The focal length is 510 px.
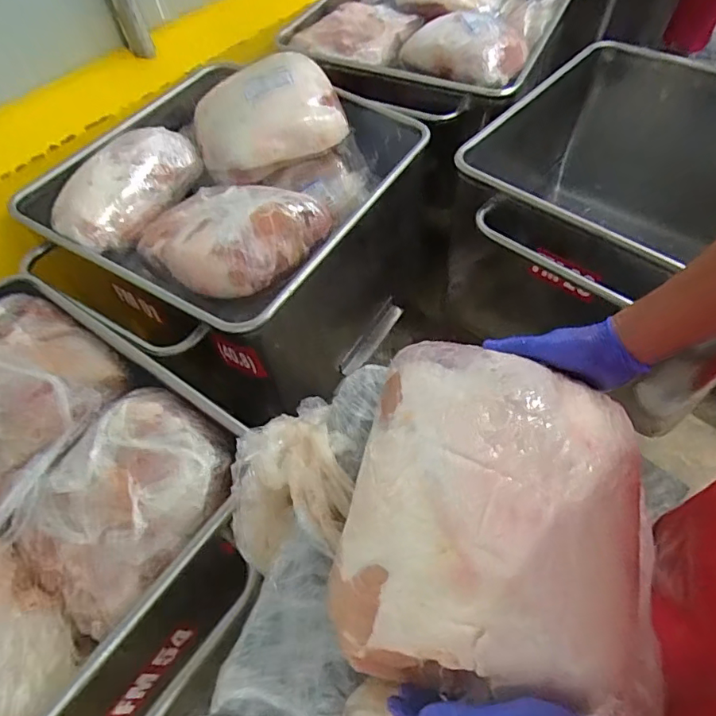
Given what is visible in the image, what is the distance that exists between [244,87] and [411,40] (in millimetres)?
454

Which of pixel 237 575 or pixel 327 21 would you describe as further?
pixel 327 21

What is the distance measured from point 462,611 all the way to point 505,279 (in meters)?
1.406

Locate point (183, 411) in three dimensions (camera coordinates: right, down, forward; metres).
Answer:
(-0.261, 0.080, 0.774)

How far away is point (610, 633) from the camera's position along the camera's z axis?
405 millimetres

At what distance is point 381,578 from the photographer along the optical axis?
41.4 cm

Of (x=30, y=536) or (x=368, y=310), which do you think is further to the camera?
(x=368, y=310)

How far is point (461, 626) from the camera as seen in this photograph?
1.289ft

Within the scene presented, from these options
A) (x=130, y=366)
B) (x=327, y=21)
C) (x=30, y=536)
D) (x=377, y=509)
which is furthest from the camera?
(x=327, y=21)

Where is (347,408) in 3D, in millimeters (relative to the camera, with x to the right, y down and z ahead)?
(-13, 66, 675)

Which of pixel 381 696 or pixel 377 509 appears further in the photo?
pixel 381 696

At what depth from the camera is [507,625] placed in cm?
39.1

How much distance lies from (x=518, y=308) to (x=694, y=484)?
0.724m

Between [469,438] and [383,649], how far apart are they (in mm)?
183

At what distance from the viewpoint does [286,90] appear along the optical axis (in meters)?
1.074

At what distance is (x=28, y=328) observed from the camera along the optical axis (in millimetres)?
868

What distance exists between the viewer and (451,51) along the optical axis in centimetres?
116.7

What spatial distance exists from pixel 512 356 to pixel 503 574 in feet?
0.716

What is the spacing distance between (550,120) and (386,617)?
121.1cm

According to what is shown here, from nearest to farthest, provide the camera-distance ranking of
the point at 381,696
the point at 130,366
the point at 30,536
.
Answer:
the point at 381,696 < the point at 30,536 < the point at 130,366

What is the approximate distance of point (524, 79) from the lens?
3.787ft

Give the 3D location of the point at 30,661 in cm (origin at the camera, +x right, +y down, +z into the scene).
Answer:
(-38.9, 36.1, 61.6)

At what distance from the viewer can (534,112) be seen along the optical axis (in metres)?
1.144
